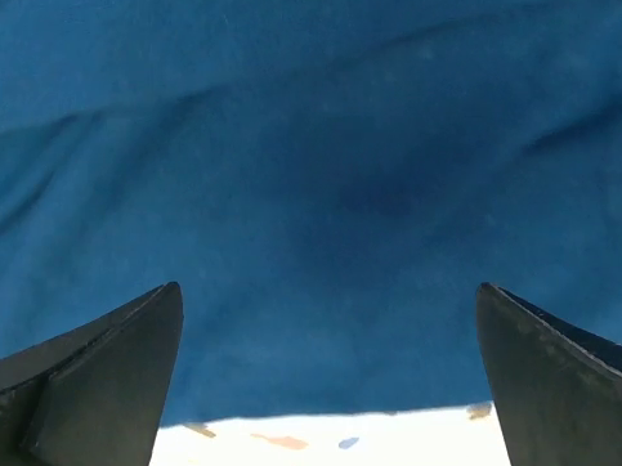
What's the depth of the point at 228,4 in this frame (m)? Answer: 0.151
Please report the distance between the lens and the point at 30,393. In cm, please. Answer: 7.6
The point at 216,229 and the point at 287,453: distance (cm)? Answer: 12.6
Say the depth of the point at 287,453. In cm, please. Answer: 24.7
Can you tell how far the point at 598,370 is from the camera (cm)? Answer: 8.1
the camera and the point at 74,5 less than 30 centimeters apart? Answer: yes
